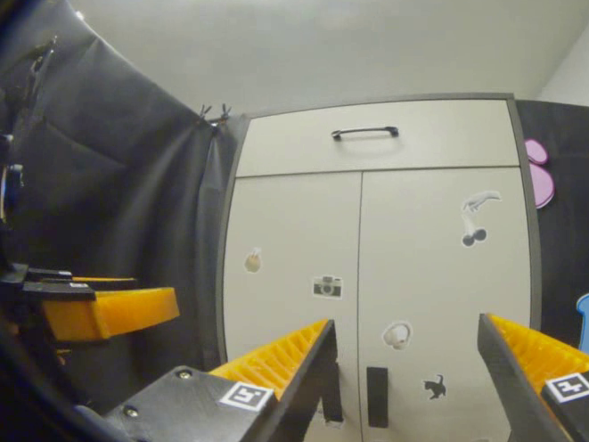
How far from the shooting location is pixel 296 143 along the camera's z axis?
51.1cm

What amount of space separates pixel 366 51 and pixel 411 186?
6.156 ft

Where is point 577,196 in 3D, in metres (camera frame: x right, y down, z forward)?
(0.742, -0.063, 0.486)

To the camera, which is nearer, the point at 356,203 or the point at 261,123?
the point at 356,203

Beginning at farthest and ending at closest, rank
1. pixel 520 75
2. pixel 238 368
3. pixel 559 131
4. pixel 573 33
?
pixel 520 75
pixel 573 33
pixel 559 131
pixel 238 368

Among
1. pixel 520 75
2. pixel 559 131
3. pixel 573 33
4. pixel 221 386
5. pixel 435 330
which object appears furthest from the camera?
pixel 520 75

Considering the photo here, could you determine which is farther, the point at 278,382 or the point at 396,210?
the point at 396,210

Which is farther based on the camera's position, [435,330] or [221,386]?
[435,330]

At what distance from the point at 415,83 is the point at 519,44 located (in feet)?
3.03

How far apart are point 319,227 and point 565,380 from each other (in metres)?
0.40

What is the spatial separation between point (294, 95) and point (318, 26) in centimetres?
70.5

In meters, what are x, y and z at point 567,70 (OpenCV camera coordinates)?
(1.869, -1.295, 1.100)

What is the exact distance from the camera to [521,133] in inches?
13.27

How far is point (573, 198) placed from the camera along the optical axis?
0.49m

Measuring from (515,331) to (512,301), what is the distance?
0.27 m

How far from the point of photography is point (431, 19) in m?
1.30

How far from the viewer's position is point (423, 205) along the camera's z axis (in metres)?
0.38

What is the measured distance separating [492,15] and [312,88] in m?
1.51

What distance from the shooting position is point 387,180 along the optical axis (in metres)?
0.41

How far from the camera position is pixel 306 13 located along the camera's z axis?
57.89 inches

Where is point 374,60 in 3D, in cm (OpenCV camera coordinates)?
(49.2, -134.8, 176.2)

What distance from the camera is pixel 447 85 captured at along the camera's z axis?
72.14 inches

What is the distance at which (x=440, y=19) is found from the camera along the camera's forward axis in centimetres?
127.5
